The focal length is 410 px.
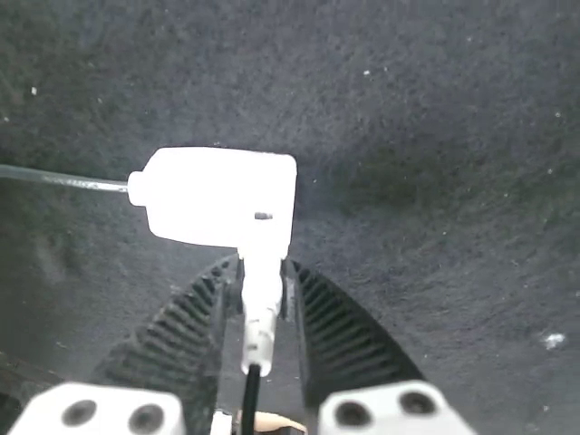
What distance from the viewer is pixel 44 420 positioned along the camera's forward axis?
71 millimetres

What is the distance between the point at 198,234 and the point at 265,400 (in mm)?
148

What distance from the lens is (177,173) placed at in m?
0.12

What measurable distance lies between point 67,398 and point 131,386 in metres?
0.01

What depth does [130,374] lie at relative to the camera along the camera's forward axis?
0.08 metres

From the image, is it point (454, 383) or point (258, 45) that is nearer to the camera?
point (258, 45)

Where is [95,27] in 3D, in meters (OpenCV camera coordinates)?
(-0.053, -0.051, 0.115)

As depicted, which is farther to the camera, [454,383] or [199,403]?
[454,383]

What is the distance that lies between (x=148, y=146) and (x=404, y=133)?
84mm

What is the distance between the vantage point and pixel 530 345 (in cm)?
18.8

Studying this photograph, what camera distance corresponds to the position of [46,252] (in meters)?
0.18

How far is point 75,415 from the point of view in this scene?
2.93 inches

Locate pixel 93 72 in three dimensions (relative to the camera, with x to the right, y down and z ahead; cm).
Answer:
(-5.7, -4.1, 12.3)

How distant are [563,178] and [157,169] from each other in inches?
5.07

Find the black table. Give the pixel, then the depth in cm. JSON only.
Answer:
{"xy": [435, 110], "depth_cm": 12.2}

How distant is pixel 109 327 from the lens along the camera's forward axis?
207mm

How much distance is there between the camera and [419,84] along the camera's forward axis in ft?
0.39

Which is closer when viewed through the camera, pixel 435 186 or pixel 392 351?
pixel 392 351

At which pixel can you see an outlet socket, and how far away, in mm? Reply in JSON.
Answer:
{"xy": [217, 198], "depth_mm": 124}

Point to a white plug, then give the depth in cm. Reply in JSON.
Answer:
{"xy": [263, 304], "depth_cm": 12.2}
